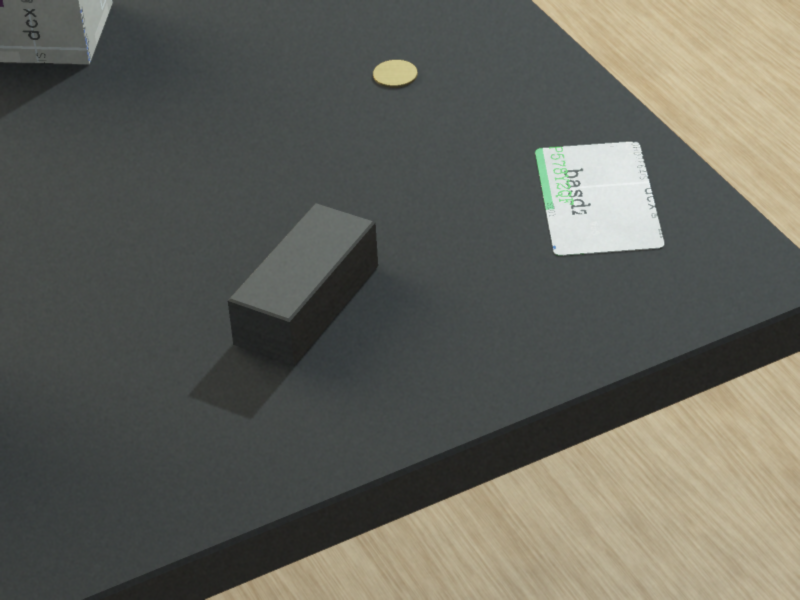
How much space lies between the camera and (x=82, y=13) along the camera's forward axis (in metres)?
1.145

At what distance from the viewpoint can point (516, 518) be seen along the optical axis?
1934 mm

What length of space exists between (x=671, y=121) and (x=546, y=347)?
1443 millimetres

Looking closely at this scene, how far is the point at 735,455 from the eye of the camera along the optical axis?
78.06 inches

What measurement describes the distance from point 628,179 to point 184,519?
0.306 meters

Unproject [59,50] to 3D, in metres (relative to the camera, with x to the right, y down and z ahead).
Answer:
(-0.187, -0.137, 1.160)

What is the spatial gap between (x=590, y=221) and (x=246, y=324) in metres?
0.187

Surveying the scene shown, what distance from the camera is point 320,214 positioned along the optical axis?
101.0cm

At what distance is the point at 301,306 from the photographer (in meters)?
0.961

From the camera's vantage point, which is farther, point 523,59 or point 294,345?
point 523,59

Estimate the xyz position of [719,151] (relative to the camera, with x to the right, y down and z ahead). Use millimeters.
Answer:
(354, -165, 2336)

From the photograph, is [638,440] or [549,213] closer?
[549,213]

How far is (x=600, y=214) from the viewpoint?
1046 mm

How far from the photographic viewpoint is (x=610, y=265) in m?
1.018

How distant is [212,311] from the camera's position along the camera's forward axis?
1.005 metres

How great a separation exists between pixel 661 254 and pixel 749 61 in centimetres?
149.0

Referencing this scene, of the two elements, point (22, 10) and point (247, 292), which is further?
point (22, 10)
